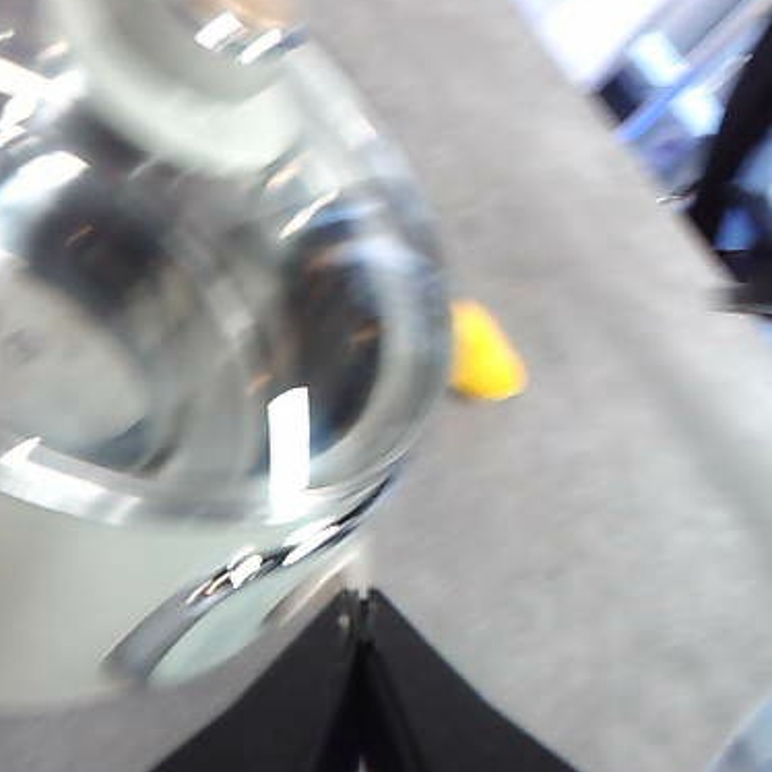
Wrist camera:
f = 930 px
Operator: Quick one: in the hand's frame, is the lid at x=83, y=223 up or down from the tool line, and how far? (in mm)
Robot: Up by 19 millimeters.
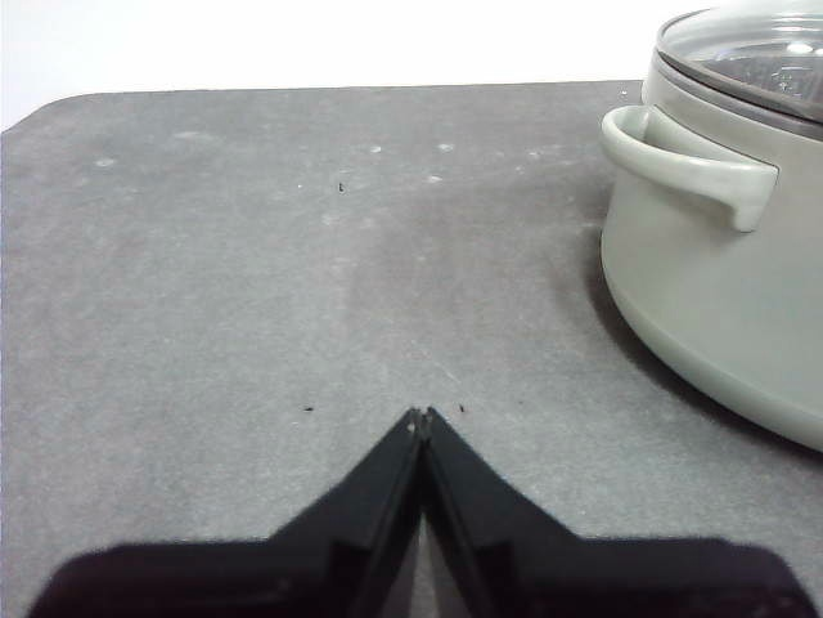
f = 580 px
Operator: Quick one: in the hand's frame, is the lid at x=752, y=50 up or down from the tool line, and how far? (in mm)
Robot: Up by 92 millimeters.
